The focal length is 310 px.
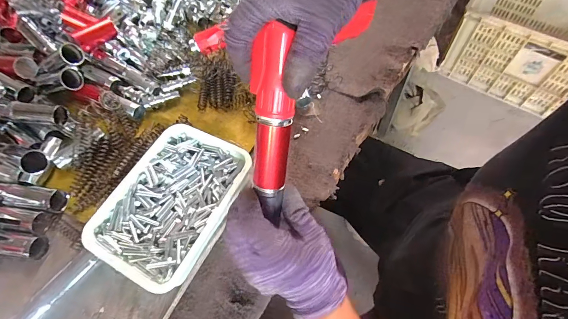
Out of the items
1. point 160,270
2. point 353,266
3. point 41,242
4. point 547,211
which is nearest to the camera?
point 547,211

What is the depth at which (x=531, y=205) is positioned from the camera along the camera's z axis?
21.0 cm

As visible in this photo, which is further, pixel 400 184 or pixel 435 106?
pixel 435 106

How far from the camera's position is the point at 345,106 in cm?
44.7

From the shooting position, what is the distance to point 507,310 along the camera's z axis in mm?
208

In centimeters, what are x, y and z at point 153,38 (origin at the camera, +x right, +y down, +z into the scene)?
(-21.1, -19.5, 50.4)

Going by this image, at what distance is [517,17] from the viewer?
118.1cm

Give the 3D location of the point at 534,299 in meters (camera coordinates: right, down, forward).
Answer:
(0.158, 0.089, 0.197)

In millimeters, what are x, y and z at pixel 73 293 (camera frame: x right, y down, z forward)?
(-232, 149, 345)

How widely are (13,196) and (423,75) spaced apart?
1.185 metres

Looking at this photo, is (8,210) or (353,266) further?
(353,266)

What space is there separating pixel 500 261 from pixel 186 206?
302mm

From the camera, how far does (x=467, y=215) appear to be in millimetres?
272

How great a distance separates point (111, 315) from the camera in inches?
12.90

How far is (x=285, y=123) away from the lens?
24.9cm

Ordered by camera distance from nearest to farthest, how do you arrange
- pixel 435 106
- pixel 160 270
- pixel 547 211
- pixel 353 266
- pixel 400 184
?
pixel 547 211, pixel 160 270, pixel 400 184, pixel 353 266, pixel 435 106

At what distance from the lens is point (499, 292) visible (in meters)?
0.214

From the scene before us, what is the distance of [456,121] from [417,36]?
2.348 feet

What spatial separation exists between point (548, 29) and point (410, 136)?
0.675m

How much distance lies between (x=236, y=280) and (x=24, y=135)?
0.366 m

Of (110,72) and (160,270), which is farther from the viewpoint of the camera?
(110,72)

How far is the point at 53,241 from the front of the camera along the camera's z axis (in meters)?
0.373

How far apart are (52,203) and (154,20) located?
316mm
